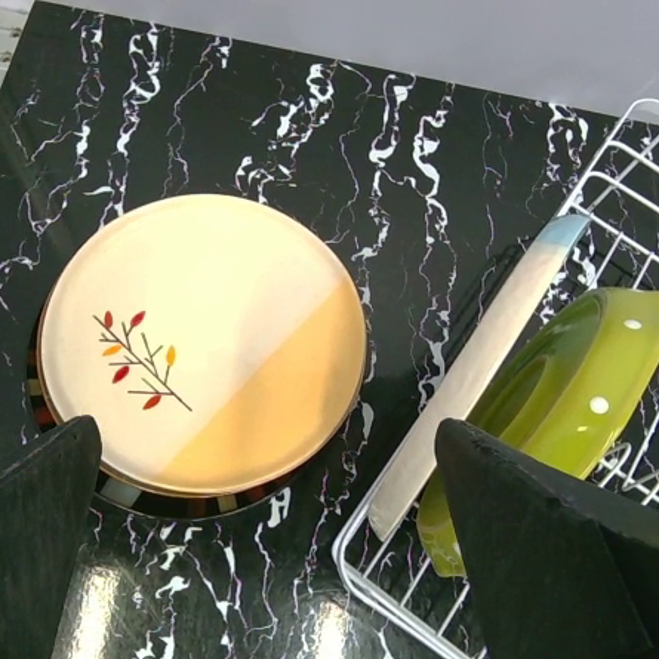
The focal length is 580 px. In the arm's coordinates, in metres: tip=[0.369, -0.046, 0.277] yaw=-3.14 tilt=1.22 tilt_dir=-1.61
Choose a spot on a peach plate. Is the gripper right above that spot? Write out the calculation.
Peach plate: pixel (202, 341)
Spot straight below the gripper: (233, 521)
Error right in the picture ≈ -0.027 m
Error up in the picture ≈ 0.109 m
Picture right, in the arm's axes = (cos(yaw), sin(yaw)) = (cos(-3.14), sin(-3.14)) = (-1.000, -0.002)
Picture up, in the arm's axes = (-sin(yaw), cos(yaw)) = (0.002, -1.000)
Move = error right × picture right + error up × picture up = -0.027 × (-1.000, -0.002) + 0.109 × (0.002, -1.000) = (0.027, -0.109) m
New position = tip + move = (0.369, -0.046) + (0.027, -0.109) = (0.396, -0.155) m
Distance to move = √(0.027² + (-0.109)²) = 0.112 m
Lined up (within 0.02 m)? 0.112 ≥ 0.02, so no
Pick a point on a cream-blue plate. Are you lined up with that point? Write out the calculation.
Cream-blue plate: pixel (484, 372)
Spot straight below the gripper: (233, 521)
Error right in the picture ≈ 0.091 m
Error up in the picture ≈ 0.043 m
Picture right, in the arm's axes = (cos(yaw), sin(yaw)) = (cos(-3.14), sin(-3.14)) = (-1.000, -0.002)
Picture up, in the arm's axes = (-sin(yaw), cos(yaw)) = (0.002, -1.000)
Move = error right × picture right + error up × picture up = 0.091 × (-1.000, -0.002) + 0.043 × (0.002, -1.000) = (-0.091, -0.043) m
New position = tip + move = (0.369, -0.046) + (-0.091, -0.043) = (0.278, -0.089) m
Distance to move = √((-0.091)² + (-0.043)²) = 0.101 m
Lined up (within 0.02 m)? 0.101 ≥ 0.02, so no
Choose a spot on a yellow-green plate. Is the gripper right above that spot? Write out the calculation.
Yellow-green plate: pixel (560, 399)
Spot straight below the gripper: (233, 521)
Error right in the picture ≈ 0.134 m
Error up in the picture ≈ 0.039 m
Picture right, in the arm's axes = (cos(yaw), sin(yaw)) = (cos(-3.14), sin(-3.14)) = (-1.000, -0.002)
Picture up, in the arm's axes = (-sin(yaw), cos(yaw)) = (0.002, -1.000)
Move = error right × picture right + error up × picture up = 0.134 × (-1.000, -0.002) + 0.039 × (0.002, -1.000) = (-0.134, -0.039) m
New position = tip + move = (0.369, -0.046) + (-0.134, -0.039) = (0.235, -0.085) m
Distance to move = √((-0.134)² + (-0.039)²) = 0.140 m
Lined up (within 0.02 m)? 0.140 ≥ 0.02, so no
